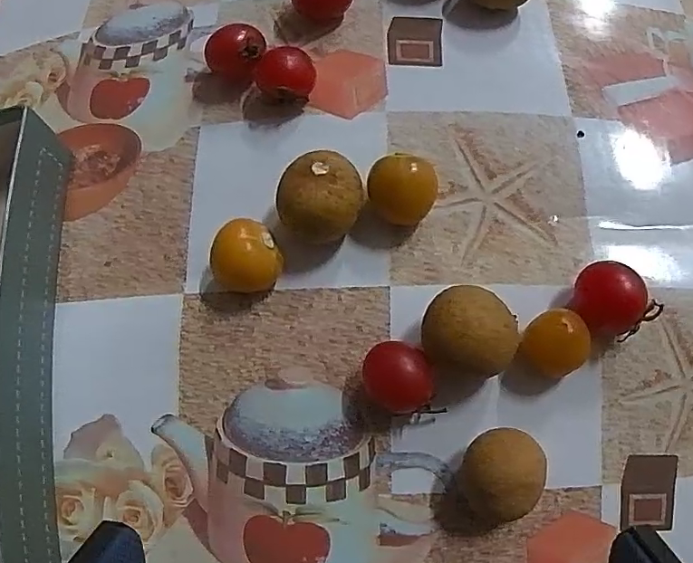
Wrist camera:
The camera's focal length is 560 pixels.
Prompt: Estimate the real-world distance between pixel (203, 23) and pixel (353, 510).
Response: ~17.8 cm

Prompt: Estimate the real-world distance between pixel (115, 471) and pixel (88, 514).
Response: ~1.7 cm

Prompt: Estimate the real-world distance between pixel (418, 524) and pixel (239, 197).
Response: ~10.7 cm

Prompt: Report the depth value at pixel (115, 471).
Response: ~14.6 cm

